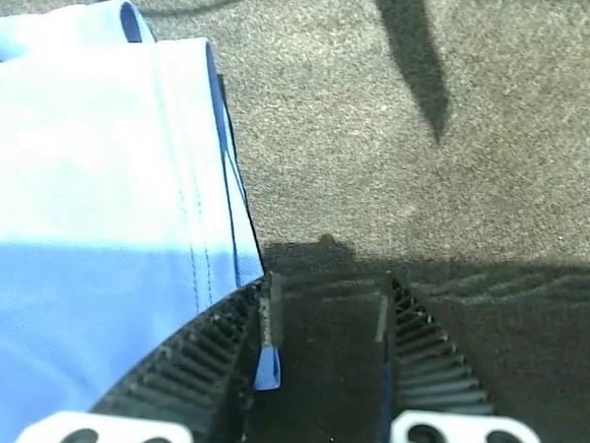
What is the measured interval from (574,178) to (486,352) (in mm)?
85

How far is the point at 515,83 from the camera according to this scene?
0.614 feet

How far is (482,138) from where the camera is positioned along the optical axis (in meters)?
0.192

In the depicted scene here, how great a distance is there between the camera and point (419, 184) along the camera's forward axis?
196 mm

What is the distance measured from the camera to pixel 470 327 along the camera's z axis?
21.0 centimetres

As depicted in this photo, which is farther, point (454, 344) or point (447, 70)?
point (447, 70)

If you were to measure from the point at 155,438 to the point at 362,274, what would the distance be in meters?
0.141

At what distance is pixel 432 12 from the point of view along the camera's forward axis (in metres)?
0.182

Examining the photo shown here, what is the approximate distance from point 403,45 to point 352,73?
2.3 cm

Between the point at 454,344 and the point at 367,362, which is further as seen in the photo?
the point at 367,362

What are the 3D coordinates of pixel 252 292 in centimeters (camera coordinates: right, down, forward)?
(-1.2, 1.9, 12.6)

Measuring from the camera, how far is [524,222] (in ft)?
0.654

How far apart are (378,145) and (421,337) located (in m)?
0.105

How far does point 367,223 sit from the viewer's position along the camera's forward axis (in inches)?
7.86

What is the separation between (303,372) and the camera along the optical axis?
21.6cm

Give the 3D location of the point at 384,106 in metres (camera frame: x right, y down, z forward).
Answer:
(0.037, -0.047, 0.189)

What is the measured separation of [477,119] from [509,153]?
0.020 metres

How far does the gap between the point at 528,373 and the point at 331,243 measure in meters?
0.110

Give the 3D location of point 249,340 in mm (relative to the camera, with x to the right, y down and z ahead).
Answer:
(-11, 29, 111)

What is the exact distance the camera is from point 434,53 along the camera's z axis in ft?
0.606
